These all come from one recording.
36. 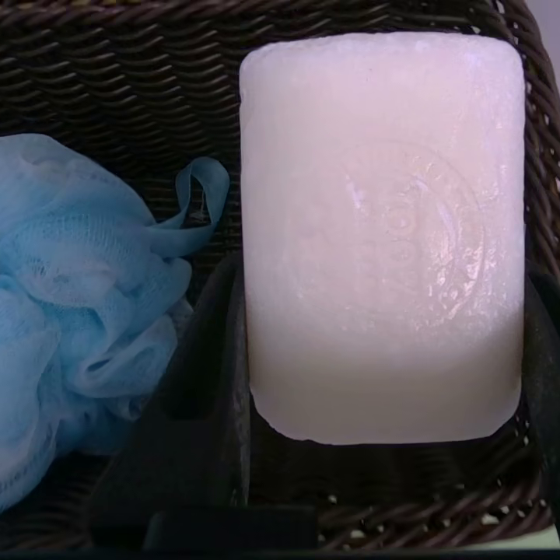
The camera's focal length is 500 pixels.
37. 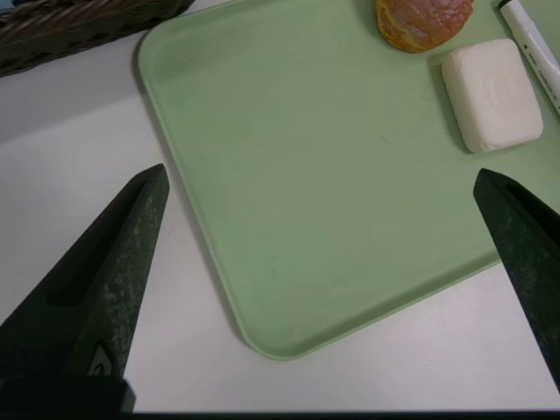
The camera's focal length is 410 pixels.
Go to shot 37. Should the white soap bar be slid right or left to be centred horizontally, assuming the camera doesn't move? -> Left.
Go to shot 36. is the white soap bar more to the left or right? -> Right.
